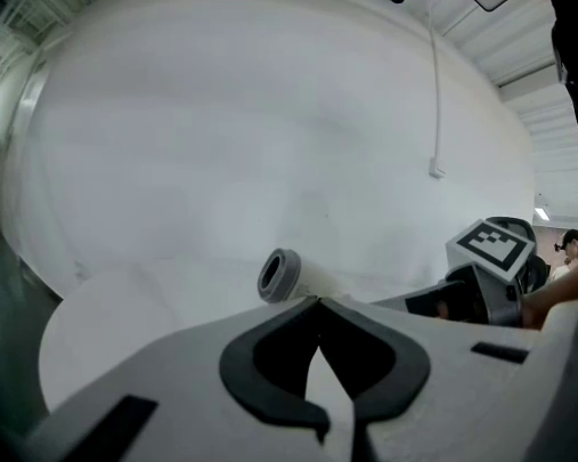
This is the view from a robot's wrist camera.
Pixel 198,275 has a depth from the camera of 64 cm.
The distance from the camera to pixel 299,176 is 65 cm.
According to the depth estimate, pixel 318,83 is 60 cm from the camera.
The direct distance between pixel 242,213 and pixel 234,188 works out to 10 cm.
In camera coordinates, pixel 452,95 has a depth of 60 cm.
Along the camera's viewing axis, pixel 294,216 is 67 cm out.
